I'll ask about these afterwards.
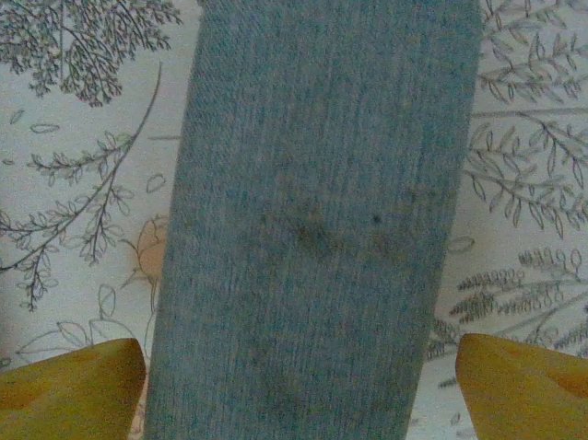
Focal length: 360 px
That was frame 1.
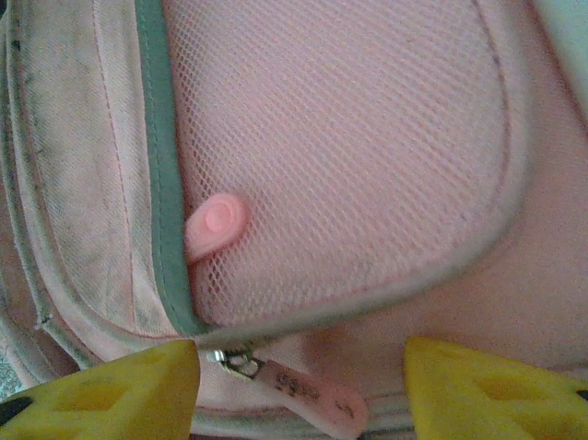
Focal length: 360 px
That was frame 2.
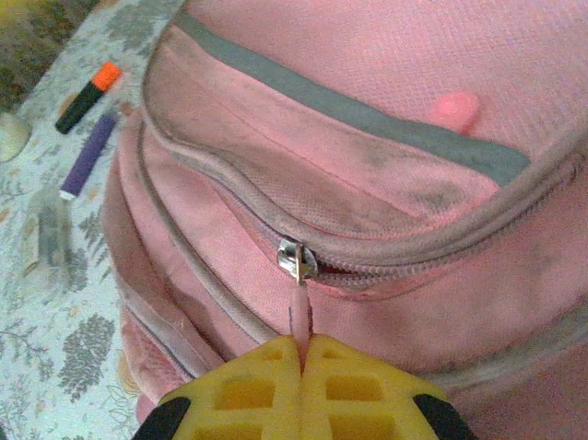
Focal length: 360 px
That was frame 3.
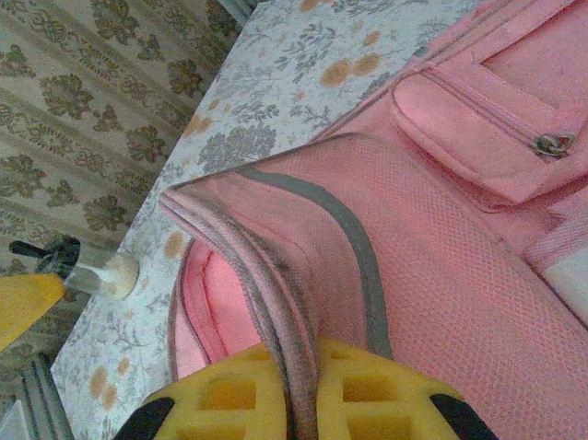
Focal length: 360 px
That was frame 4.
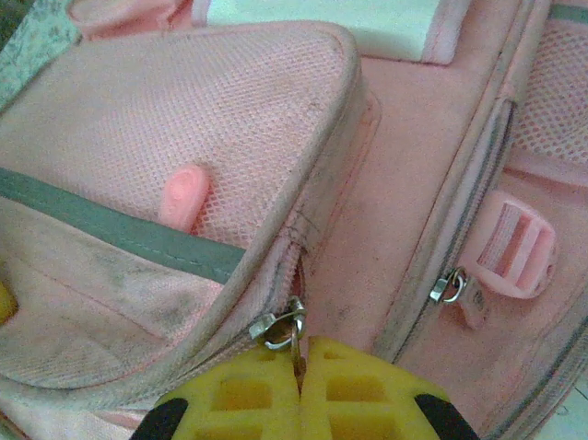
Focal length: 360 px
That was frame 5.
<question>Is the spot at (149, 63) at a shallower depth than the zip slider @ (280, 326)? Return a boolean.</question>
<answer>false</answer>
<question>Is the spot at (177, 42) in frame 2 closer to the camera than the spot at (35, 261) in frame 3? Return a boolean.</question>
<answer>true</answer>
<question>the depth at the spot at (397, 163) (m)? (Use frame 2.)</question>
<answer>0.087 m</answer>
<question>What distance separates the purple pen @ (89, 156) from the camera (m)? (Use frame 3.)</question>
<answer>0.379 m</answer>
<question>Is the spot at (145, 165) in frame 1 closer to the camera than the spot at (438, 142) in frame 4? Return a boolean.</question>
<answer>true</answer>
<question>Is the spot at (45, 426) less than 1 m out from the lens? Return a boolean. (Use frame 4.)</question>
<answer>true</answer>
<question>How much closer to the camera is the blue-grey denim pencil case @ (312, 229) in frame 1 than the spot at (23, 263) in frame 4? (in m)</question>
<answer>0.491 m</answer>
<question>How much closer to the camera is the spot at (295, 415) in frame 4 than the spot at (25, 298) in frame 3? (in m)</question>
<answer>0.277 m</answer>
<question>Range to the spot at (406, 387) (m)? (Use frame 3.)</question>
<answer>0.065 m</answer>
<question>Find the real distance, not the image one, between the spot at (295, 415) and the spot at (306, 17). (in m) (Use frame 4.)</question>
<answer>0.558 m</answer>
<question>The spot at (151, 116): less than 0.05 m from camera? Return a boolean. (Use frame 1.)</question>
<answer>false</answer>
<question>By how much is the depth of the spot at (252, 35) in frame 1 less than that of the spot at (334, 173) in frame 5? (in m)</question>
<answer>0.030 m</answer>
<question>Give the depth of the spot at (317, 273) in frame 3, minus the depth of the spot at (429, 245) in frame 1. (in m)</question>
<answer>0.029 m</answer>
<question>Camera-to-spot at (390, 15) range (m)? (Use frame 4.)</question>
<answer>0.410 m</answer>
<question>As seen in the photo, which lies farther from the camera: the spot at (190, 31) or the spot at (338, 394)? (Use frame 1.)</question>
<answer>the spot at (190, 31)</answer>
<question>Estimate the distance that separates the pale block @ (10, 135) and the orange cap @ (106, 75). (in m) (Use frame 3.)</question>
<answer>0.170 m</answer>
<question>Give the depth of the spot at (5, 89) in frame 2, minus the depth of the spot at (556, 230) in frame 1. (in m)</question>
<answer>0.052 m</answer>
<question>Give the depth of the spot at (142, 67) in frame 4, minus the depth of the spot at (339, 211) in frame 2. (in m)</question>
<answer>0.514 m</answer>
